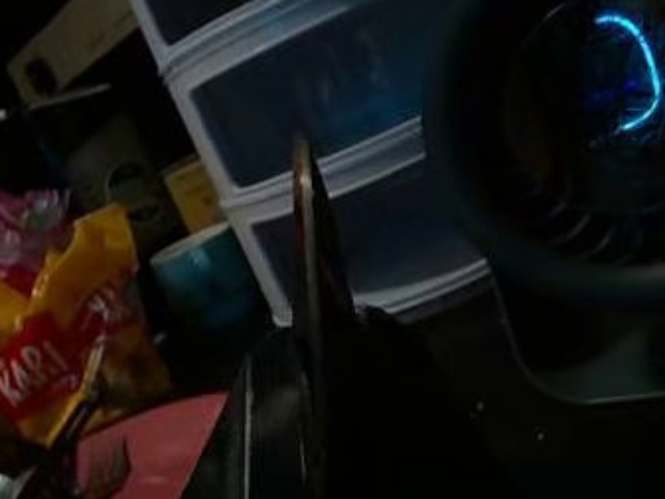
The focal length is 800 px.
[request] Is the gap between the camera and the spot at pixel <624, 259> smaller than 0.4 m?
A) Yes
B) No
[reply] A)
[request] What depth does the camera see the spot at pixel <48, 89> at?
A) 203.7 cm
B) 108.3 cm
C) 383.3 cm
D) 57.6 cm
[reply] B)
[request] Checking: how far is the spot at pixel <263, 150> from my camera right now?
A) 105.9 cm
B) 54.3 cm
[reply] B)
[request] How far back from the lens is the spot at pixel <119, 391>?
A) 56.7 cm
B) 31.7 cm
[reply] A)
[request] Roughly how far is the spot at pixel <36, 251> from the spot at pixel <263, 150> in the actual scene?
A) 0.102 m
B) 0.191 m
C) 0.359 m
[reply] B)
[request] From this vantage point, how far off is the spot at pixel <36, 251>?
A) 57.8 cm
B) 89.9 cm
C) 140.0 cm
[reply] A)
